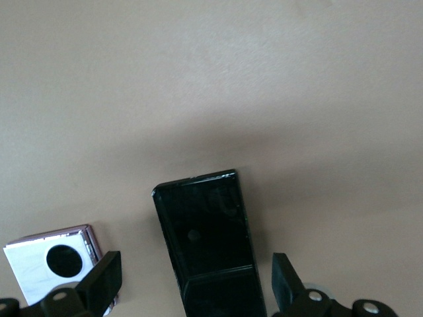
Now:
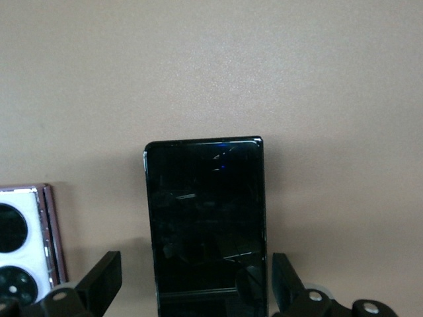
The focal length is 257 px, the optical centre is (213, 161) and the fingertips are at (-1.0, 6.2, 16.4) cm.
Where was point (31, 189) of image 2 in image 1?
[78, 232]
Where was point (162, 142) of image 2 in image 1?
[165, 185]
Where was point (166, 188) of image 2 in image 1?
[173, 217]
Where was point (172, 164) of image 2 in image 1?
[174, 200]
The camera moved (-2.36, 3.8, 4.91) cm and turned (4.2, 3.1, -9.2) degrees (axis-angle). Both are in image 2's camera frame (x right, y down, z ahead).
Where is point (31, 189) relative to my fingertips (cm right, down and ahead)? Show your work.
In image 1: (78, 232)
Lens distortion: small
With the camera's turn undone = (78, 232) rotated by (-4.2, -3.1, 9.2) degrees = (45, 230)
Parallax in y = 230 - 189 = 41 px
Pixels from centre = 230 - 161 = 69 px
Depth = (focal length * move down - pixels from centre * move ahead) / parallax = (257 * 3.8 - 69 * 4.91) / 41 = (976.6 - 338.79) / 41 = 637.81 / 41 = 15.6 cm
Right of the camera: about -11.2 cm
Down from the camera: about 1.8 cm
From the fingertips = (right, down, depth) - fingertips = (-11.2, 1.8, 15.6) - (-1.0, 6.2, 16.4) = (-10.2, -4.4, -0.8) cm
Between the fingers? no
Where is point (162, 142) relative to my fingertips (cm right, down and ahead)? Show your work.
In image 1: (165, 185)
Lens distortion: small
With the camera's turn undone = (165, 185) rotated by (-4.2, -3.1, 9.2) degrees = (145, 195)
Parallax in y = 195 - 142 = 53 px
Pixels from centre = 195 - 161 = 34 px
Depth = (focal length * move down - pixels from centre * move ahead) / parallax = (257 * 3.8 - 34 * 4.91) / 53 = (976.6 - 166.94) / 53 = 809.66 / 53 = 15.3 cm
Right of the camera = (x - centre x) * depth / focal length = (162 - 213) * 15.3 / 257 = -3.0 cm
Down from the camera = (y - centre y) * depth / focal length = (142 - 161) * 15.3 / 257 = -1.1 cm
From the fingertips = (right, down, depth) - fingertips = (-3.0, -1.1, 15.3) - (-1.0, 6.2, 16.4) = (-2.0, -7.3, -1.1) cm
Between the fingers? no
